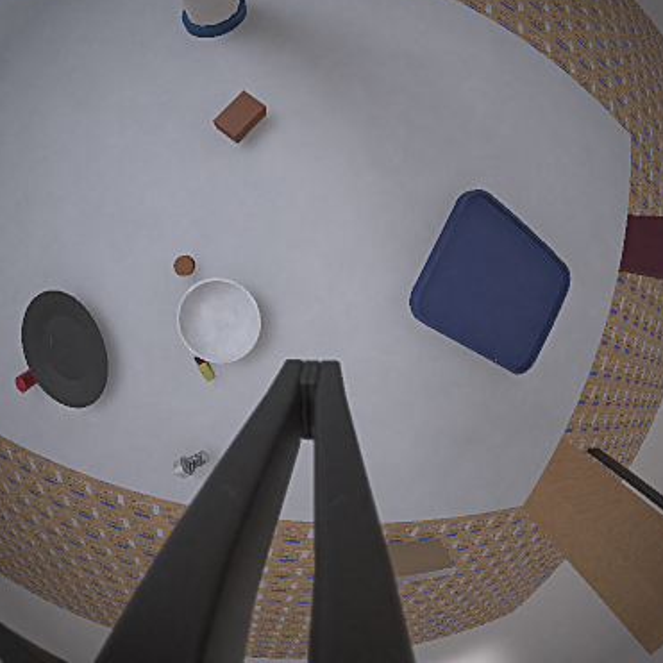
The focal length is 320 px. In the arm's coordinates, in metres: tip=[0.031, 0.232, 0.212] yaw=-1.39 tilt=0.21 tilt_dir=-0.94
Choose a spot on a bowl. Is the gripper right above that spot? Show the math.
Bowl: pixel (218, 320)
Spot straight below the gripper: (290, 284)
Offset right in the image ≈ -0.091 m
Offset up in the image ≈ -0.043 m
Image right, in the arm's axes = (cos(yaw), sin(yaw)) = (cos(-1.39), sin(-1.39)) = (0.180, -0.984)
Image up, in the arm's axes = (-sin(yaw), cos(yaw)) = (0.984, 0.180)
Move = offset right × image right + offset up × image up = -0.091 × (0.180, -0.984) + (-0.043) × (0.984, 0.180) = (-0.059, 0.082) m
Goal = tip + move = (0.031, 0.232) + (-0.059, 0.082) = (-0.028, 0.314) m
Length of the move = √((-0.059)² + 0.082²) = 0.101 m
Lined up (within 0.02 m)? 0.101 ≥ 0.02, so no
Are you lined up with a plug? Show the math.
Plug: pixel (204, 369)
Spot straight below the gripper: (290, 284)
Offset right in the image ≈ -0.116 m
Offset up in the image ≈ -0.105 m
Image right, in the arm's axes = (cos(yaw), sin(yaw)) = (cos(-1.39), sin(-1.39)) = (0.180, -0.984)
Image up, in the arm's axes = (-sin(yaw), cos(yaw)) = (0.984, 0.180)
Move = offset right × image right + offset up × image up = -0.116 × (0.180, -0.984) + (-0.105) × (0.984, 0.180) = (-0.124, 0.095) m
Goal = tip + move = (0.031, 0.232) + (-0.124, 0.095) = (-0.093, 0.327) m
Length of the move = √((-0.124)² + 0.095²) = 0.156 m
Lined up (within 0.02 m)? 0.156 ≥ 0.02, so no
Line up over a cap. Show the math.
Cap: pixel (184, 265)
Spot straight below the gripper: (290, 284)
Offset right in the image ≈ -0.130 m
Offset up in the image ≈ 0.028 m
Image right, in the arm's axes = (cos(yaw), sin(yaw)) = (cos(-1.39), sin(-1.39)) = (0.180, -0.984)
Image up, in the arm's axes = (-sin(yaw), cos(yaw)) = (0.984, 0.180)
Move = offset right × image right + offset up × image up = -0.130 × (0.180, -0.984) + 0.028 × (0.984, 0.180) = (0.004, 0.133) m
Goal = tip + move = (0.031, 0.232) + (0.004, 0.133) = (0.035, 0.365) m
Length of the move = √(0.004² + 0.133²) = 0.133 m
Lined up to begin with (within 0.02 m)? 0.133 ≥ 0.02, so no
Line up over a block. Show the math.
Block: pixel (240, 117)
Spot straight below the gripper: (290, 284)
Offset right in the image ≈ -0.065 m
Offset up in the image ≈ 0.202 m
Image right, in the arm's axes = (cos(yaw), sin(yaw)) = (cos(-1.39), sin(-1.39)) = (0.180, -0.984)
Image up, in the arm's axes = (-sin(yaw), cos(yaw)) = (0.984, 0.180)
Move = offset right × image right + offset up × image up = -0.065 × (0.180, -0.984) + 0.202 × (0.984, 0.180) = (0.187, 0.100) m
Goal = tip + move = (0.031, 0.232) + (0.187, 0.100) = (0.218, 0.332) m
Length of the move = √(0.187² + 0.100²) = 0.212 m
Lined up to begin with (within 0.02 m)? 0.212 ≥ 0.02, so no
